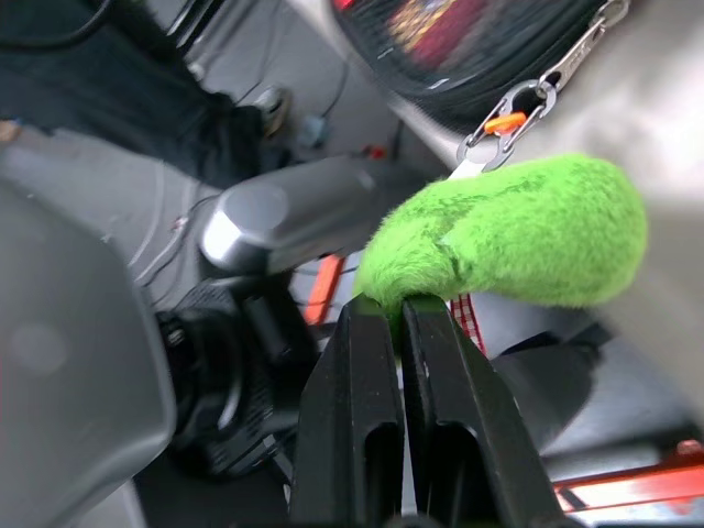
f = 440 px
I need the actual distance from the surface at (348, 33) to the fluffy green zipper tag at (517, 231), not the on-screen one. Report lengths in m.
0.150
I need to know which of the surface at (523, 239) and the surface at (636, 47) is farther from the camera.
surface at (636, 47)
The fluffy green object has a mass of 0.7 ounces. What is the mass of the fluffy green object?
The fluffy green object has a mass of 0.7 ounces.
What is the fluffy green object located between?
Between the black gripper jaws
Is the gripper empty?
No, it is not.
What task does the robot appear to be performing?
The robot appears to be pulling the zipper of a black case by its attached tag.
